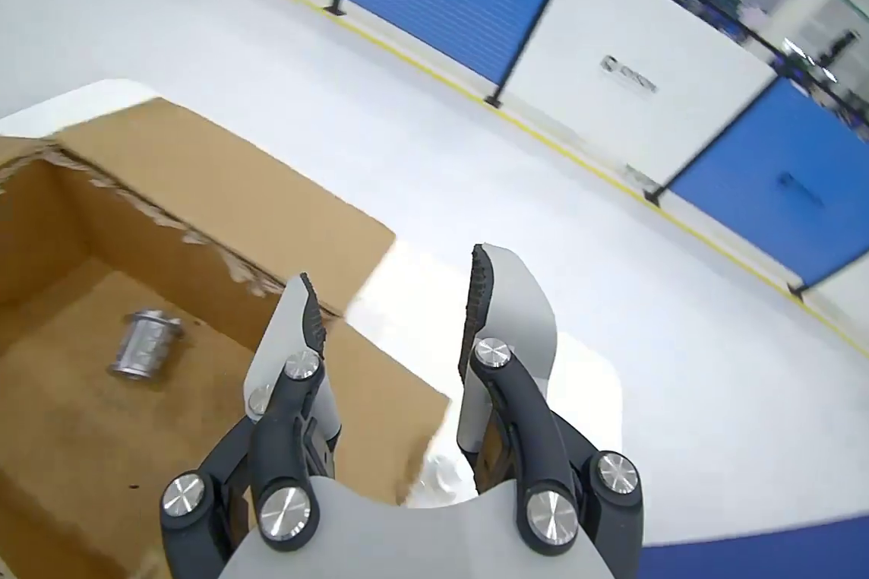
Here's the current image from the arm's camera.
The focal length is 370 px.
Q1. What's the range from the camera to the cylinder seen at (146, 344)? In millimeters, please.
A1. roughly 353 millimeters

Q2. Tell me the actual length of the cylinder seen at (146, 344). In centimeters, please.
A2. roughly 6.6 centimeters

